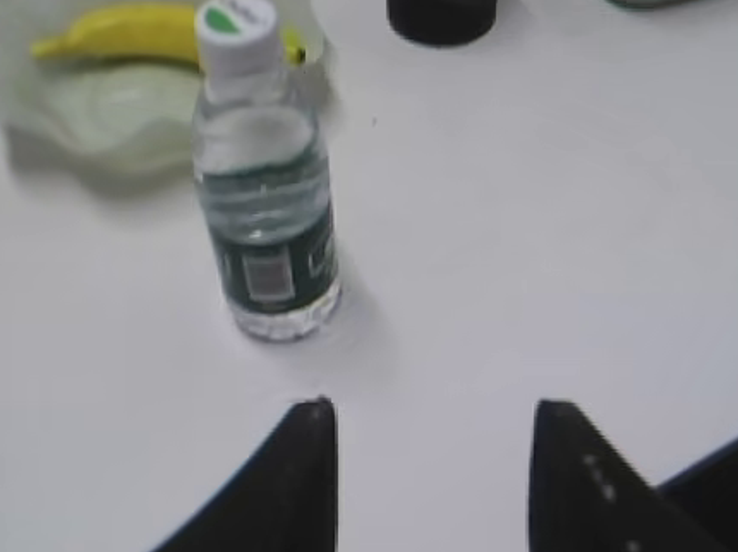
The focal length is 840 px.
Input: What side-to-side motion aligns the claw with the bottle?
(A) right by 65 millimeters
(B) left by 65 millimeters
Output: B
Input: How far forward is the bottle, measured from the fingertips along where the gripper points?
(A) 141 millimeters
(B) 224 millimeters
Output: B
